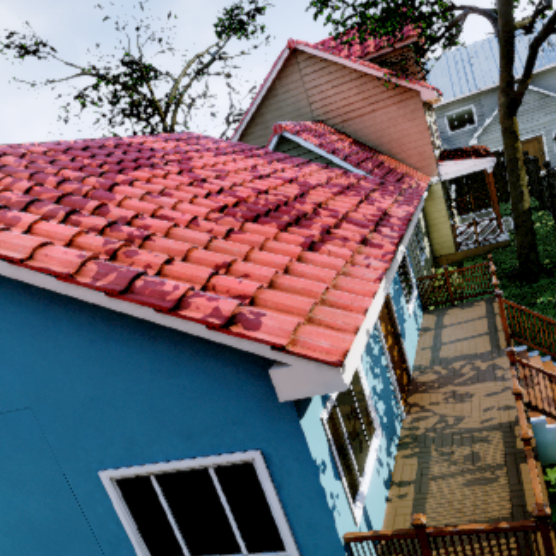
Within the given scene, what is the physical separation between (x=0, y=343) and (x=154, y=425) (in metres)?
1.87

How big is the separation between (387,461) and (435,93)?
1613 centimetres

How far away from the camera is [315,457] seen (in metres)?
5.12

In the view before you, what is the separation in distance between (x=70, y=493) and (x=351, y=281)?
4048 millimetres

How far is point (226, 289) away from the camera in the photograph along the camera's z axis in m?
5.26

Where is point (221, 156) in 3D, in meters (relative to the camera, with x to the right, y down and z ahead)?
(-1.20, -2.53, 12.21)

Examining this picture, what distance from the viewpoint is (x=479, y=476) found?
6987 mm

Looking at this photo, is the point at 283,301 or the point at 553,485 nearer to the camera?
the point at 283,301

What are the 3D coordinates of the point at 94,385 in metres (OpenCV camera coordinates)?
(-1.88, 1.13, 5.60)

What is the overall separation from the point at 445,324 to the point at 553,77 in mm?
30565

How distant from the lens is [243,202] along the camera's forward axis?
860cm

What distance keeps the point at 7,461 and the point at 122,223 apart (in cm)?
310

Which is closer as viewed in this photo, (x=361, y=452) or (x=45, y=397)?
(x=45, y=397)

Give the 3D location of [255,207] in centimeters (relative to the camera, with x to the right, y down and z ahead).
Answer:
(-33, -101, 847)

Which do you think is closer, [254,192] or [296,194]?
[254,192]

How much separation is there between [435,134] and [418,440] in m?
19.0

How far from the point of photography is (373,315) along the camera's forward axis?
235 inches

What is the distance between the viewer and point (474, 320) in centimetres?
1263

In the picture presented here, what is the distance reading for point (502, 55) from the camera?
612 inches

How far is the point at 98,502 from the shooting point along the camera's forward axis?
239 inches

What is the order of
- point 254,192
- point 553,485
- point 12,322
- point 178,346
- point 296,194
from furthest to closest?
point 296,194 → point 254,192 → point 553,485 → point 12,322 → point 178,346

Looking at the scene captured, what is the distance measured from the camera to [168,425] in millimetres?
5457

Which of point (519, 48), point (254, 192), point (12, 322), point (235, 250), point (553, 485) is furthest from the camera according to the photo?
point (519, 48)
